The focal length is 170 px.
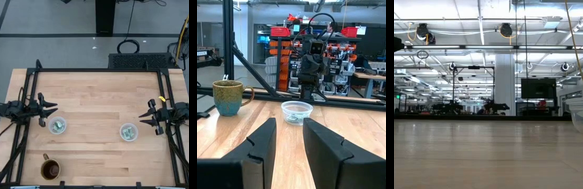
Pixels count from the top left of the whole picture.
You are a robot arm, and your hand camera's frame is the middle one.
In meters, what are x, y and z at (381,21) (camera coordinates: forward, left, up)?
(4.504, -2.238, 1.839)

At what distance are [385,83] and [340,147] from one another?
4.145 metres

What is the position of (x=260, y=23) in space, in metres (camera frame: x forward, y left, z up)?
(4.922, 0.932, 2.104)

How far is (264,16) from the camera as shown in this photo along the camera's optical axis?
4882 mm

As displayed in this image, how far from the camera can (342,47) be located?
211.4 centimetres

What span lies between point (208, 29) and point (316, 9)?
3122 mm

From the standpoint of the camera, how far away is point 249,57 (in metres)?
5.083

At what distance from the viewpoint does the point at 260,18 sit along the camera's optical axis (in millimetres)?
4885

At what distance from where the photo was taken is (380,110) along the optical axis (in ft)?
2.444

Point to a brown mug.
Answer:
(228, 97)

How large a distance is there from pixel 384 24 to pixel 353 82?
294.2 cm

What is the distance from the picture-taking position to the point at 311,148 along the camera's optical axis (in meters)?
0.090

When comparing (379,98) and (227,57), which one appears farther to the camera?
(379,98)

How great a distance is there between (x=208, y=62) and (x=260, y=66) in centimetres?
452.3

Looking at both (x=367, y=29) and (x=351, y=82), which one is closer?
(x=351, y=82)

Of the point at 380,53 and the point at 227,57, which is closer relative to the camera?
the point at 227,57

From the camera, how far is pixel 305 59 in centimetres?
57.4

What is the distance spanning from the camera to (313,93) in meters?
0.803
